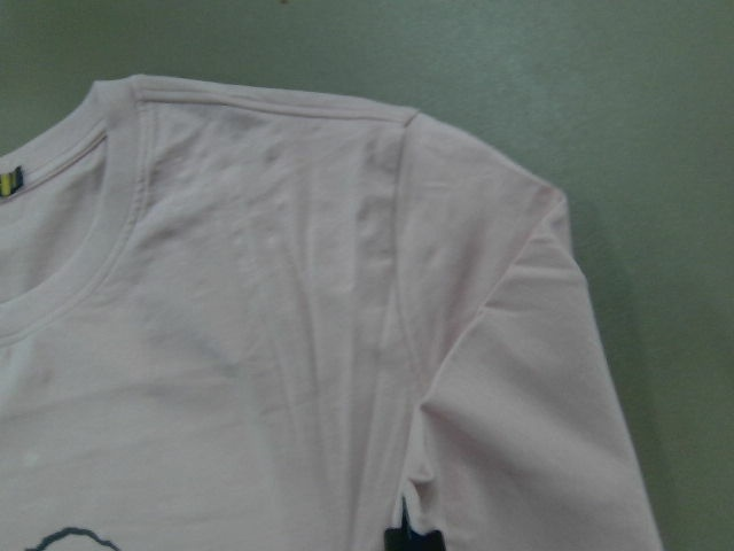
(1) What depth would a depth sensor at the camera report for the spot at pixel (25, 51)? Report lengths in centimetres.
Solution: 27.0 centimetres
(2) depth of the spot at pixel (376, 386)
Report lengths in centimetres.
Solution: 20.6 centimetres
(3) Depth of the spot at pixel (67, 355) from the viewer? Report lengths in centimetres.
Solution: 23.7 centimetres
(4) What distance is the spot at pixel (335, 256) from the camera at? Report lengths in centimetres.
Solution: 21.9 centimetres
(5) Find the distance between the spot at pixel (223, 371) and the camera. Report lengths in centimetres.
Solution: 22.1 centimetres
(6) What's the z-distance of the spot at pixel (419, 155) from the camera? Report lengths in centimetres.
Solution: 21.9 centimetres
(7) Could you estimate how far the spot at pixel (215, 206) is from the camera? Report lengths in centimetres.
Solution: 23.4 centimetres
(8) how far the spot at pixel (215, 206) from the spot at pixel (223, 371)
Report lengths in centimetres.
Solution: 7.2 centimetres
